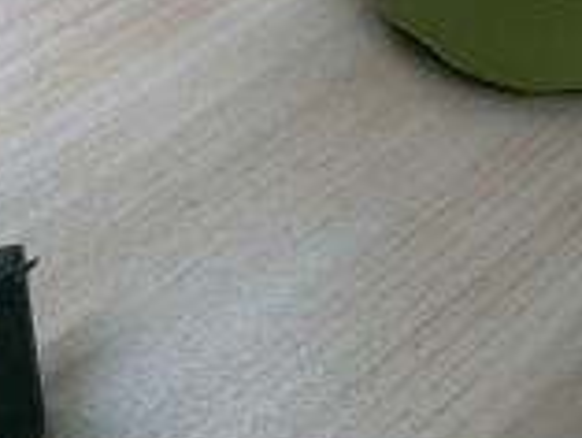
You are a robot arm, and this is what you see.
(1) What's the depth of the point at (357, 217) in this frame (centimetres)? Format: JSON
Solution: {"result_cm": 11.4}
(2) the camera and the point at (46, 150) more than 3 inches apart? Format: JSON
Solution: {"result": true}
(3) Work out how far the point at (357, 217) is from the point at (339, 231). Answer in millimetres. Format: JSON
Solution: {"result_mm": 4}
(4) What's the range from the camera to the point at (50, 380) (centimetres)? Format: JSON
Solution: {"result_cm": 10.3}
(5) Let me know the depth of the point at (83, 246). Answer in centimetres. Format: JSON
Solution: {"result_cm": 11.3}
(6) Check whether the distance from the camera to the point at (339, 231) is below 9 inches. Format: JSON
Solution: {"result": true}
